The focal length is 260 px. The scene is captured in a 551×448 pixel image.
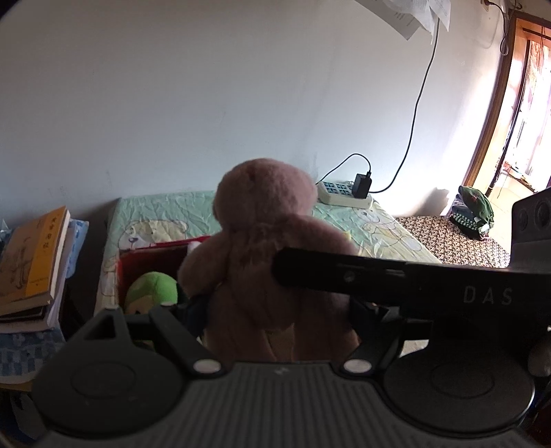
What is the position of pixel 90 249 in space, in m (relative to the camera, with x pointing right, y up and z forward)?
(-0.541, -0.058, 0.567)

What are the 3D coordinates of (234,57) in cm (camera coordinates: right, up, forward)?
(-11.6, 39.8, 49.2)

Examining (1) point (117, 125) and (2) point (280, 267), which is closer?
(2) point (280, 267)

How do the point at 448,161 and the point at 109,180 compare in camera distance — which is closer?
the point at 109,180

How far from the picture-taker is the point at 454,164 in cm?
111.8

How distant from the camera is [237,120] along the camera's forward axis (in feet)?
1.948

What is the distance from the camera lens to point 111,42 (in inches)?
13.47

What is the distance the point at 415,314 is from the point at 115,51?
646 millimetres

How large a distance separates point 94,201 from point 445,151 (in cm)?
139.6

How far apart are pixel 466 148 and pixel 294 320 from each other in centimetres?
146.3

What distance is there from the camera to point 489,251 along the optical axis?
0.991m

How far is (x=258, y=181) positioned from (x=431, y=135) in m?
1.085

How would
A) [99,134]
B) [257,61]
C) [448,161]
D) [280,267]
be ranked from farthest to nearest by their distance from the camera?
[448,161], [257,61], [99,134], [280,267]

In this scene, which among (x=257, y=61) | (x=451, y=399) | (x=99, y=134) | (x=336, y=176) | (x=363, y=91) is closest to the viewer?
(x=451, y=399)

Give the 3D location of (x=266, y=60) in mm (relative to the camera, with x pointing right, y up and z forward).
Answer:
(-44, 408, 526)

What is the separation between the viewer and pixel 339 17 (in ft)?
1.661

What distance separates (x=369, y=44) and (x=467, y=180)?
1.100 m

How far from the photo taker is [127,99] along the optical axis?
17.36 inches

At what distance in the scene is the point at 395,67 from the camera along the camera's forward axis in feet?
2.189

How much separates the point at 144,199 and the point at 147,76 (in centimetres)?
30.0

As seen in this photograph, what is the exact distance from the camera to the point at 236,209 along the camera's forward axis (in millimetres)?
129

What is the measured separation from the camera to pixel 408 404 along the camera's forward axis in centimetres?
4.2

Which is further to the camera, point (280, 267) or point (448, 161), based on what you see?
point (448, 161)
